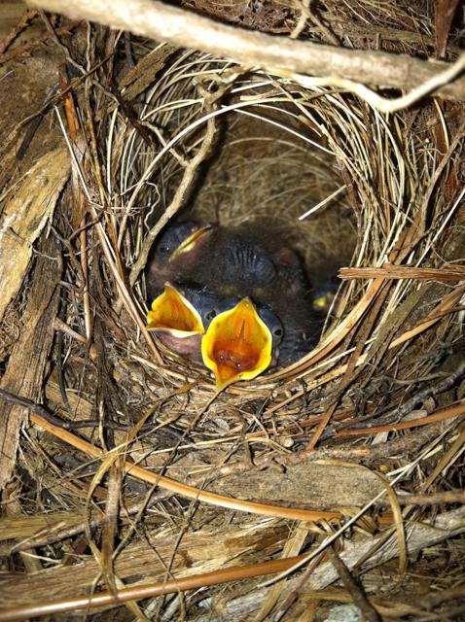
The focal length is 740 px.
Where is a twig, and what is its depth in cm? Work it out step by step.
Position in the image: (176, 199)
Edge pixels: (129, 281), (215, 121)
Size in the image = sqrt((215 - 129)^2 + (281 - 121)^2) = 182 px
True size ≈ 3.3 cm
Depth = focal length * true size / size in the image = 740 * 3.3 / 182 = 13.4 cm
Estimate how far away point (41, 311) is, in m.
0.137
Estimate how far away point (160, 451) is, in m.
0.135
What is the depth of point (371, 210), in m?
0.147
